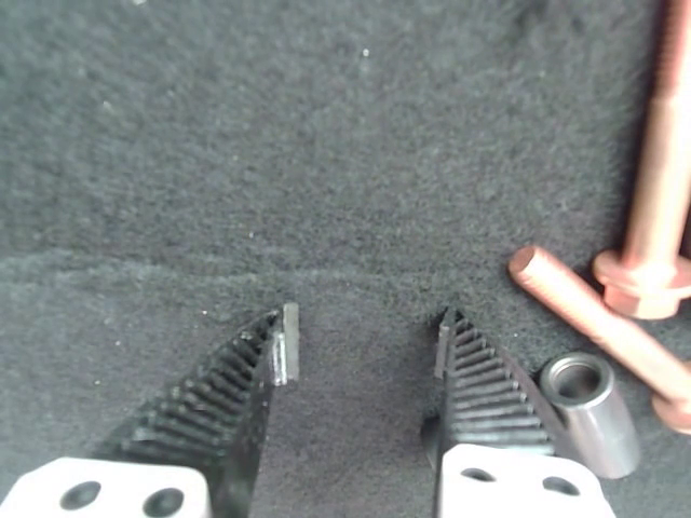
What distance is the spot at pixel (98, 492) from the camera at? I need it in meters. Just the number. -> 0.073
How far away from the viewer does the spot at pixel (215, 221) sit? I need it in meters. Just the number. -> 0.110
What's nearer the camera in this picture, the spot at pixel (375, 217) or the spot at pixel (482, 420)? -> spot at pixel (482, 420)
